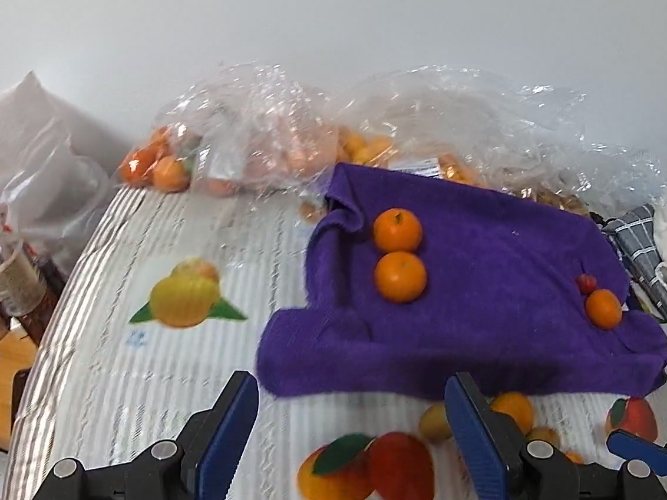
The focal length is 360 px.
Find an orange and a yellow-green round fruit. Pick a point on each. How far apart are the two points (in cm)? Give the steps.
Orange: pixel (398, 273), depth ≈ 26.2 cm
Yellow-green round fruit: pixel (179, 300), depth ≈ 24.7 cm
Difference in the image plane ≈ 16.3 cm
Depth difference = 26.2 − 24.7 = 1.5 cm
Total distance = √(difference in the image plane² + depth difference²) = √(16.3² + 1.5²) = 16.4 cm
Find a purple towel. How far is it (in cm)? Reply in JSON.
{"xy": [499, 313], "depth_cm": 28.8}
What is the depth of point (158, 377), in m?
0.206
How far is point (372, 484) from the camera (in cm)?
18.8
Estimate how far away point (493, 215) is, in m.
0.368
